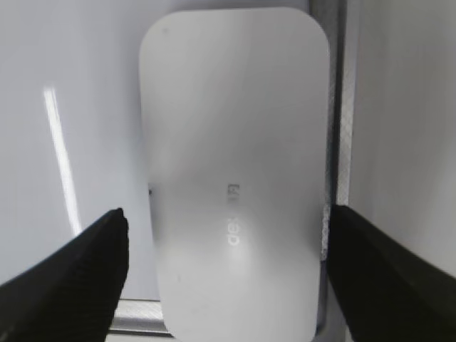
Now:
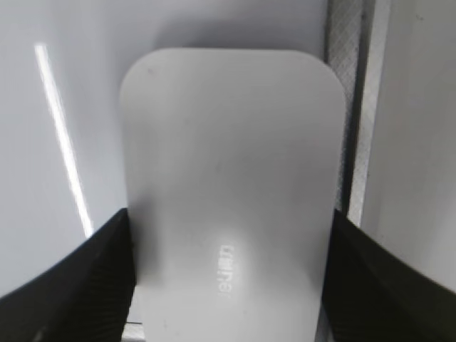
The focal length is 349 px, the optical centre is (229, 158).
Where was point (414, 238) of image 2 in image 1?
[397, 206]
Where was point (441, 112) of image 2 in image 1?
[409, 83]
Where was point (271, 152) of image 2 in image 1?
[260, 101]
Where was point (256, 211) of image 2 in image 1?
[249, 156]
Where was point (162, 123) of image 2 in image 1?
[167, 77]
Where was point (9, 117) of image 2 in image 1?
[30, 97]
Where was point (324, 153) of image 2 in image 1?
[305, 101]
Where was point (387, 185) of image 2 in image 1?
[368, 154]
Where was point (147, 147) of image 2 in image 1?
[154, 99]
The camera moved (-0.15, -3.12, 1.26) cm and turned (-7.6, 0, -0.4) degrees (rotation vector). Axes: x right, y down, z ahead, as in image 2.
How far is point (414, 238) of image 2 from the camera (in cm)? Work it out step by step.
Match in image 1: (397, 206)
Lens distortion: small
With the camera's turn undone = (397, 206) rotated by (7.6, 0, 0.4) degrees = (395, 161)
Parallax in y = 161 - 238 = -77 px
Pixels from centre = 161 - 158 = 3 px
Depth = (focal length * move down - pixels from centre * move ahead) / parallax = (349 * (-3.12) - 3 * 1.26) / (-77) = (-1088.88 - 3.78) / (-77) = -1092.66 / (-77) = 14.2 cm
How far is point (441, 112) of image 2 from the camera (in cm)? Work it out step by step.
Match in image 1: (409, 83)
Lens distortion: small
With the camera's turn undone = (409, 83) rotated by (7.6, 0, 0.4) degrees = (417, 34)
Parallax in y = 34 - 112 = -78 px
Pixels from centre = 34 - 158 = -124 px
Depth = (focal length * move down - pixels from centre * move ahead) / parallax = (349 * (-3.12) - (-124) * 1.26) / (-78) = (-1088.88 - (-156.24)) / (-78) = -932.64 / (-78) = 12.0 cm
